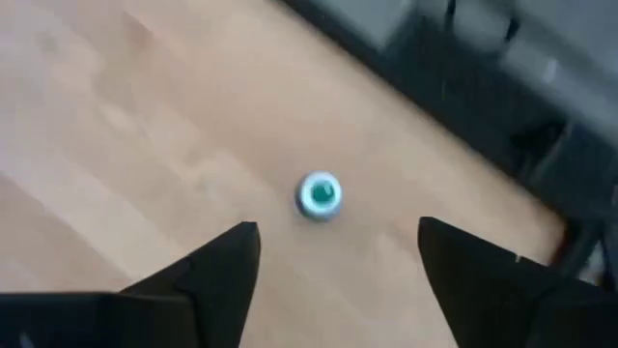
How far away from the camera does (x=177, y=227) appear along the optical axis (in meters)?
0.293

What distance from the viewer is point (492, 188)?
340 mm

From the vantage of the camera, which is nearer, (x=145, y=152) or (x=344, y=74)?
(x=145, y=152)

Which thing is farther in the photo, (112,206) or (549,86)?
(549,86)

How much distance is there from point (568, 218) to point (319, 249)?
27.2cm

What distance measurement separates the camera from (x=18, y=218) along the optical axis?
10.97 inches

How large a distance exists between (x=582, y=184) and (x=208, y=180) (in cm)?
39.8

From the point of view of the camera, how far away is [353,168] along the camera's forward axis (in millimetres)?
326

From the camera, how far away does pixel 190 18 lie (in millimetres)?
341

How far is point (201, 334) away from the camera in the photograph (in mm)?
61

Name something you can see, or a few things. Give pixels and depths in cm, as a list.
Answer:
- round cap (321,193): 30.6 cm

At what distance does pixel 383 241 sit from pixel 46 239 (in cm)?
31.2

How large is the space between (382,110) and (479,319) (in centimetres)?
29.4

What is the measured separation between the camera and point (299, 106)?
33.4 centimetres

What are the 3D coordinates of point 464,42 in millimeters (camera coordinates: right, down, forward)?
(186, -160, 374)

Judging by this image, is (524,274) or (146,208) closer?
(524,274)

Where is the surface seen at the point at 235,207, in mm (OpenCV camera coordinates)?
(-73, 31, 304)

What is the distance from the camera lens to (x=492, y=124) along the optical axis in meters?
0.349
